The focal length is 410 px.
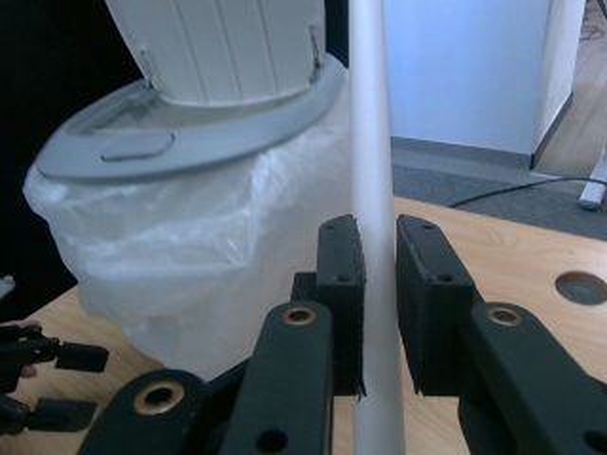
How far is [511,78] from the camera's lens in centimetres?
154.0

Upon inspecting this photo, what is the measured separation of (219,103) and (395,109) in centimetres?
171.8

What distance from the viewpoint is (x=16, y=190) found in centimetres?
115.7

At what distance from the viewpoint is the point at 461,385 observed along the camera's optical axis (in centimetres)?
7.4

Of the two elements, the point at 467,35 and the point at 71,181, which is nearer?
the point at 71,181

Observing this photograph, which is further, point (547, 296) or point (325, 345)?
point (547, 296)

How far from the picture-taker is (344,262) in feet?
0.276

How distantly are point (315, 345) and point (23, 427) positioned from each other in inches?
13.42

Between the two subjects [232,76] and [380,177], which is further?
[232,76]

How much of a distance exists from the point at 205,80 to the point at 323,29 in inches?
4.28

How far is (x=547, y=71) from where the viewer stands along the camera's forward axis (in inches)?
59.52

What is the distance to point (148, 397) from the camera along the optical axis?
0.192 feet

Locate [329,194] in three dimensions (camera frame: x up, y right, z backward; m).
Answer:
(0.019, 0.015, -0.237)

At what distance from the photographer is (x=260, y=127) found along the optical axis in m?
0.219

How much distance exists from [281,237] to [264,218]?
0.051 feet

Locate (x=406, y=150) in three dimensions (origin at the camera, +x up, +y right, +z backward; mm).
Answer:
(380, 513, -1999)

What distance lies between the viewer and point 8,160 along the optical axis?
3.681 ft

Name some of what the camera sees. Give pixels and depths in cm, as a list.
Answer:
- stick (370, 190): 11.8 cm
